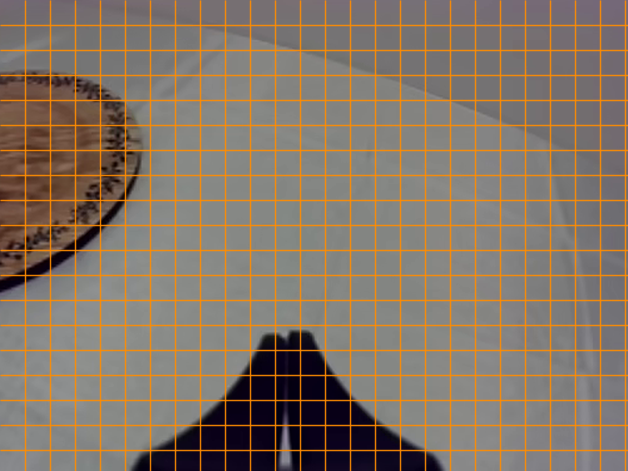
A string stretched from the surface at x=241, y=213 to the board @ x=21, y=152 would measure 7.9 in.
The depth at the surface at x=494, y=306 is 14.5 in.
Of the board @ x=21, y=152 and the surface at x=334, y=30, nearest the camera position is the board @ x=21, y=152.
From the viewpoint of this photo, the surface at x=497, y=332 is 13.8 in away.
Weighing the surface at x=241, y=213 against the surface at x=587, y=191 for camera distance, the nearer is the surface at x=241, y=213.
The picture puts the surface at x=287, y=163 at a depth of 17.0 in.
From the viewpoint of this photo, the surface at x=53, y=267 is 11.6 in away.
